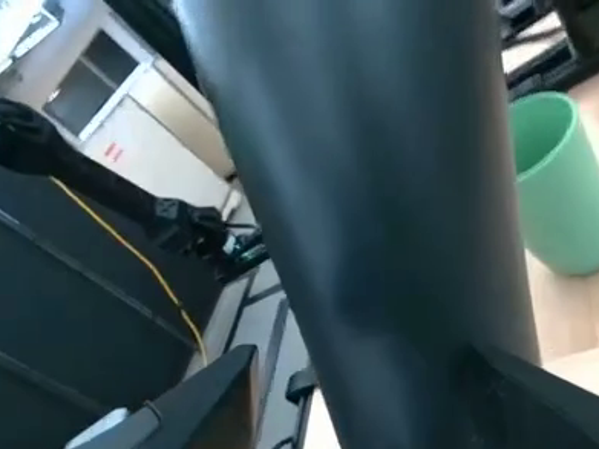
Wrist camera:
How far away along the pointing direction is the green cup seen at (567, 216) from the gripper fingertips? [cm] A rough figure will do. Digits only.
23

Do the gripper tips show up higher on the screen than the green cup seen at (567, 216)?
no

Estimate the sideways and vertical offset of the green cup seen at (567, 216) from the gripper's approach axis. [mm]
right: 159, down: 22

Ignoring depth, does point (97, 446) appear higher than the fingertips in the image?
no

